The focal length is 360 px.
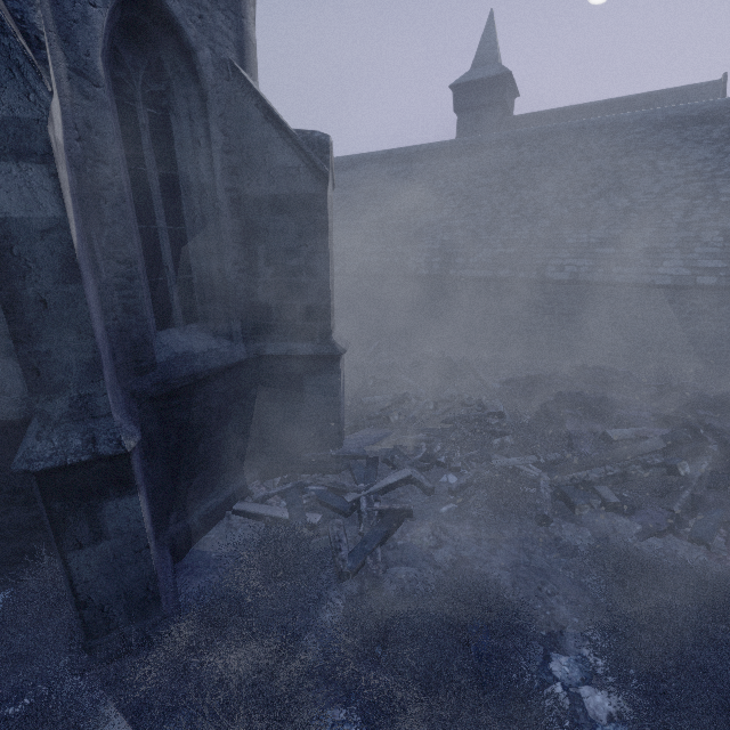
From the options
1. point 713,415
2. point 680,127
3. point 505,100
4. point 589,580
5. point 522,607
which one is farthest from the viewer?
point 505,100

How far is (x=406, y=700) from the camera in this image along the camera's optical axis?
10.1 feet

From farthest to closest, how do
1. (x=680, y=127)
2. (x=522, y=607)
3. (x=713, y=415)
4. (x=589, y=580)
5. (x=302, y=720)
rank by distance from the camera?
(x=680, y=127) → (x=713, y=415) → (x=589, y=580) → (x=522, y=607) → (x=302, y=720)

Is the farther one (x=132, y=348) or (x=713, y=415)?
(x=713, y=415)

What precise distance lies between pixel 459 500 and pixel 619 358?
31.3 ft

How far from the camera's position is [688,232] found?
1131 cm

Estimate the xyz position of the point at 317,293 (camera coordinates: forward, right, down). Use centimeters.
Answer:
(562, -73, -110)

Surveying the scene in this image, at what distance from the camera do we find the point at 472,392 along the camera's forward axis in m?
9.57

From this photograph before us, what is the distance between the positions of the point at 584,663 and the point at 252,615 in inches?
130

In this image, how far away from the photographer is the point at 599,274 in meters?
11.6

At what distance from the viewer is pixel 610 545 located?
4547 millimetres

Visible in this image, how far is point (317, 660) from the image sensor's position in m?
3.38

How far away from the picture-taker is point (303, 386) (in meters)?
5.97

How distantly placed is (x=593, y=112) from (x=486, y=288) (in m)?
21.3

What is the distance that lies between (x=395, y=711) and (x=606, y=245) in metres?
13.7

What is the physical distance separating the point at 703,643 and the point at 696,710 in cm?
80

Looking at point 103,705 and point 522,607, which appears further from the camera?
point 522,607

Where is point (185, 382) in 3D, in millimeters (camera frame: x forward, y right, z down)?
(4543, -2236, 220)

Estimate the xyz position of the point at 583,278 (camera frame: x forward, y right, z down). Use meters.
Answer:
(11.73, 7.02, -2.77)

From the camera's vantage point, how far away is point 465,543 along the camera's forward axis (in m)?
4.97

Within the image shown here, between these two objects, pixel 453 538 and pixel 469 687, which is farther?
pixel 453 538

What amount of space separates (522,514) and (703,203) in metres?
12.8

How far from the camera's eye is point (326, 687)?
3277mm
